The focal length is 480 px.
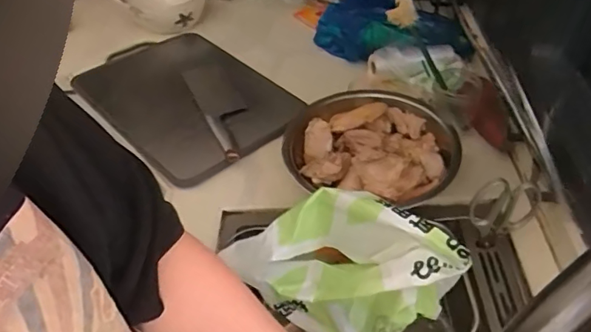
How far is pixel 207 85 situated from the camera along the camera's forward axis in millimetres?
997

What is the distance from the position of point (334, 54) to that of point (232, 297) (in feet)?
2.47

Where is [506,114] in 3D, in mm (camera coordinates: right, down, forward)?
(361, -89, 788)

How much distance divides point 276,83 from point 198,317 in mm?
652

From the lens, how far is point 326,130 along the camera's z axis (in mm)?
788

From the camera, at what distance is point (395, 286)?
1.797ft

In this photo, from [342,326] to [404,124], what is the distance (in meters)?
0.36

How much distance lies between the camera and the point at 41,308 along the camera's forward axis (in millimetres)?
285

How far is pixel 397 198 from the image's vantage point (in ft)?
2.28

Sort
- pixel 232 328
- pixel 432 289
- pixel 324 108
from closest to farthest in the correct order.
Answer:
pixel 232 328
pixel 432 289
pixel 324 108

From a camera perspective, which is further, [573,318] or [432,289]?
[432,289]

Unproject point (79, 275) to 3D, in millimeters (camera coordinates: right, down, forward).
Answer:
(-129, 66, 314)

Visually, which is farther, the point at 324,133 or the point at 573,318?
the point at 324,133

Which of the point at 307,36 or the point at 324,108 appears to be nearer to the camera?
the point at 324,108

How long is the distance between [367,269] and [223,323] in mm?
234

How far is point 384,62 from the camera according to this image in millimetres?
925

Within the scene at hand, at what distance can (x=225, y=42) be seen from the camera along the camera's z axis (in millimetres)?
1120

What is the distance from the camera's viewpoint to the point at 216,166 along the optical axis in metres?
0.83

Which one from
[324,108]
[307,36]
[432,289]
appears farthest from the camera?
[307,36]

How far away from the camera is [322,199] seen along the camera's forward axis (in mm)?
633

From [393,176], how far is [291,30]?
57.7 cm

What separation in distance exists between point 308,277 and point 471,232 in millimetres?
278

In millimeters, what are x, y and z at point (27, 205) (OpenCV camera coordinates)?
(-147, 22, 291)
